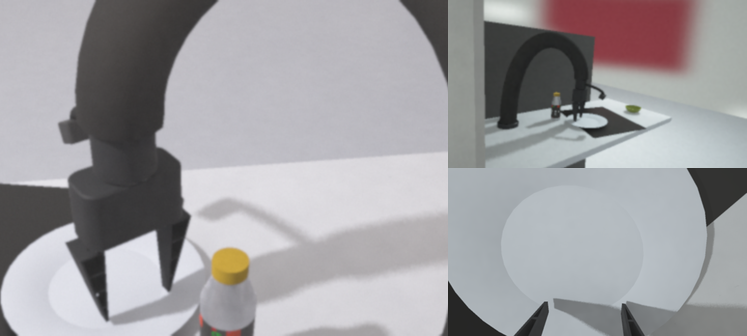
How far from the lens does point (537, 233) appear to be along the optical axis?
0.140 metres

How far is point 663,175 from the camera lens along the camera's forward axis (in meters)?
0.114

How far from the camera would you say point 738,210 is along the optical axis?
0.137m

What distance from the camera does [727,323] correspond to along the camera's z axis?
187mm

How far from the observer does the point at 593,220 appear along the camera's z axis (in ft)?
0.445

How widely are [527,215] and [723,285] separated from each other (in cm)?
18.3

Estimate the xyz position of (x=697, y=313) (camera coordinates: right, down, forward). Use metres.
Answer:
(0.101, 0.062, 0.180)

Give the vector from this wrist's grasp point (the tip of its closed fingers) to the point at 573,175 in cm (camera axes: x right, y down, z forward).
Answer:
(-0.5, -10.3, -4.3)

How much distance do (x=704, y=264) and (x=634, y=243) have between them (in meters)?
0.068

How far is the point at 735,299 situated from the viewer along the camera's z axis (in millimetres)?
173

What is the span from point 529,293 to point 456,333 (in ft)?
0.348

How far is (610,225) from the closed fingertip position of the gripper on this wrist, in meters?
0.079

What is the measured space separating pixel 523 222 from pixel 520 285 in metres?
0.061

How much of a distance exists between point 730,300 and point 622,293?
0.107m

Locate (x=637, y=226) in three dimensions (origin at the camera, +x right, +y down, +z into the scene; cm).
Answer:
(3.1, -2.0, 13.7)

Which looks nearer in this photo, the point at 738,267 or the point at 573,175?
the point at 573,175

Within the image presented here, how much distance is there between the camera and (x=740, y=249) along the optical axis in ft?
0.494

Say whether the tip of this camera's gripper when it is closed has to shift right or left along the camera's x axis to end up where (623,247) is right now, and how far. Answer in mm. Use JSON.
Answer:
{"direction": "right", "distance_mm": 33}

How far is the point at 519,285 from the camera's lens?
6.34 inches

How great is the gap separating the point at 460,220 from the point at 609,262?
11.6cm

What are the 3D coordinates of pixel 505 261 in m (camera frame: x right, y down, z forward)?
(-0.078, 0.009, 0.151)

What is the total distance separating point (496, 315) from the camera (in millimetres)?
165

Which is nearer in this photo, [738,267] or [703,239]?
[703,239]
